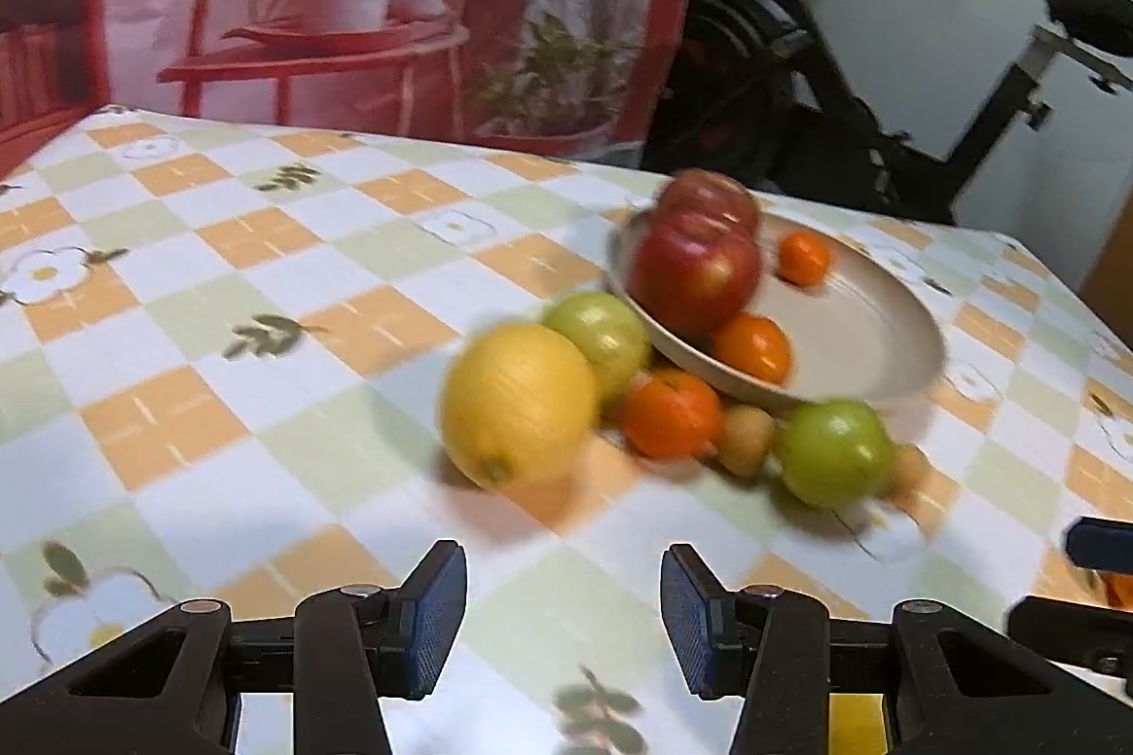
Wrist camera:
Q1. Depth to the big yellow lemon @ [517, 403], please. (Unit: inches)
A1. Along the camera's viewing axis, the big yellow lemon @ [517, 403] is 9.1 in out.

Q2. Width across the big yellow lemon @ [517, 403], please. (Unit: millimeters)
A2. The real width of the big yellow lemon @ [517, 403] is roughly 56 mm.

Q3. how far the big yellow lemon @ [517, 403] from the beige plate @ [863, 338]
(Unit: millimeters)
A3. The direct distance between the big yellow lemon @ [517, 403] and the beige plate @ [863, 338] works out to 248 mm.

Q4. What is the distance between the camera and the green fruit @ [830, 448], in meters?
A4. Along the camera's viewing axis, the green fruit @ [830, 448] is 0.261 m out.

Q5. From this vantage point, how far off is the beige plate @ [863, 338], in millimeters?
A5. In this image, the depth of the beige plate @ [863, 338] is roughly 391 mm.

